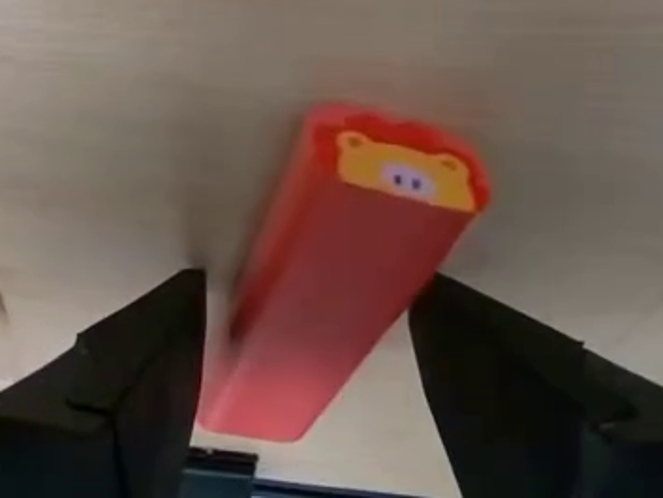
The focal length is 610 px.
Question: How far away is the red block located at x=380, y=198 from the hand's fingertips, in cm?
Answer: 3.5 cm

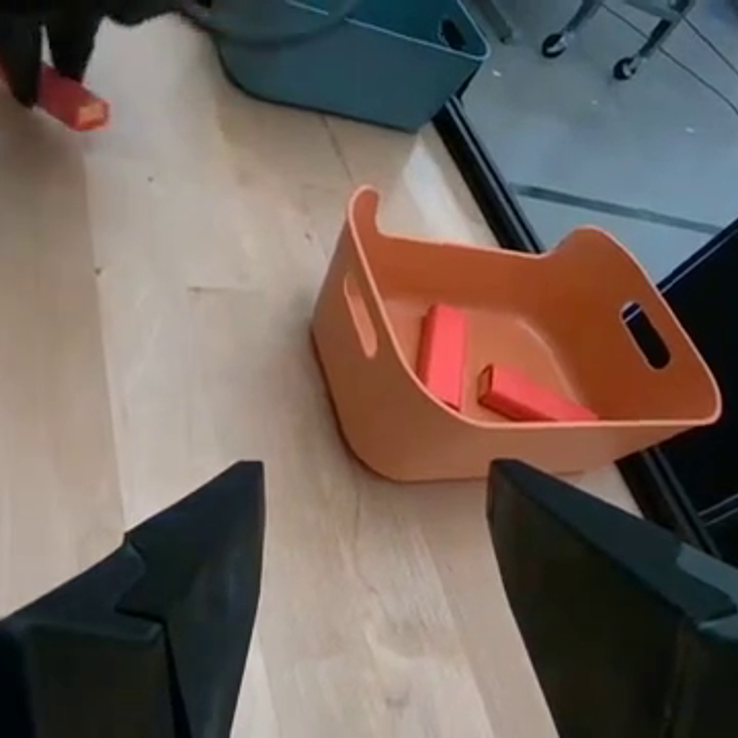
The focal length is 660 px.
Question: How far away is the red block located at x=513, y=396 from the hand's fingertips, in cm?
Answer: 29.5 cm

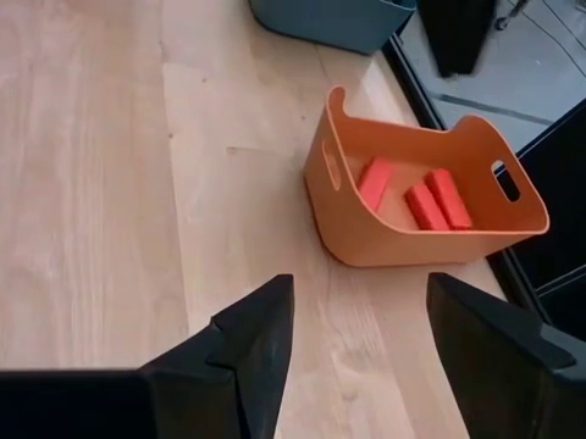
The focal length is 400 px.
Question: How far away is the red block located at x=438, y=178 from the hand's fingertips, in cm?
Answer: 33.3 cm

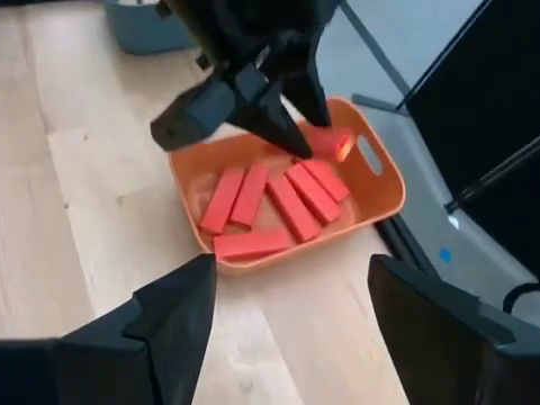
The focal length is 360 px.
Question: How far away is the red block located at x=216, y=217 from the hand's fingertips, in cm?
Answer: 26.2 cm

